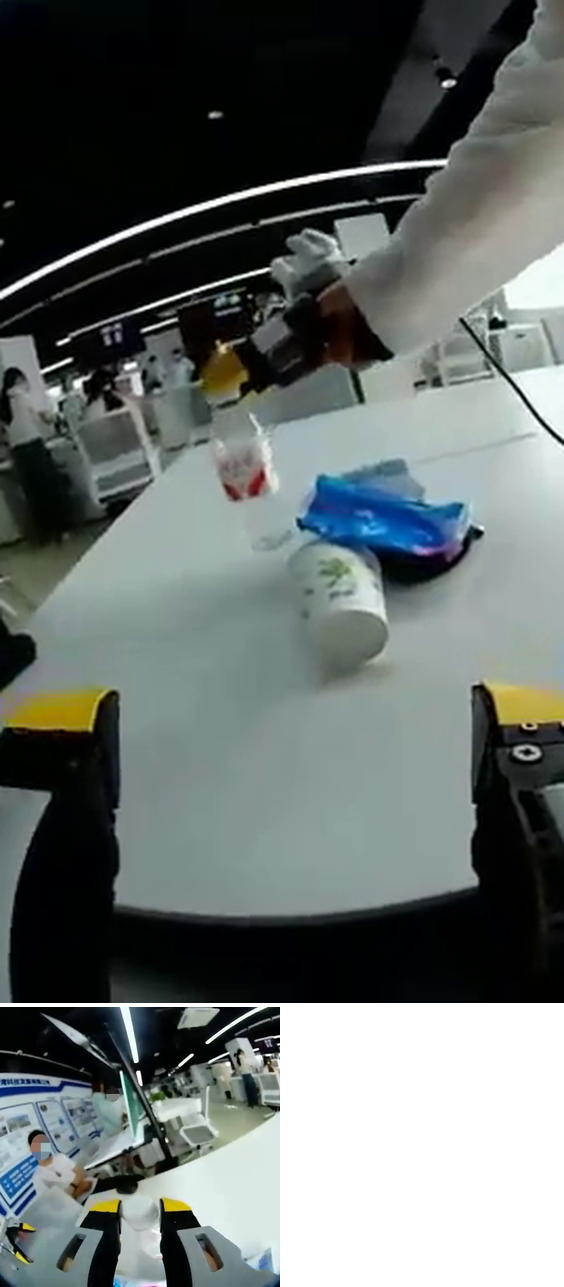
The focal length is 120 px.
**Range to point (172, 1172)? Report lengths in m.**
~0.4 m

**Give the depth of point (204, 1178) relative to the camera. Report lengths in m.**
~0.3 m

**Any idea how far point (172, 1172) is from point (82, 1066)? Report lengths in m.**
~4.2 m

**am i right that point (82, 1066) is further from camera than point (181, 1059)**
Nope

**Point (90, 1099) is less than 6.7 m from camera, true?**
Yep

**What is the depth value of point (76, 1066)? Report lengths in m.**
~2.8 m

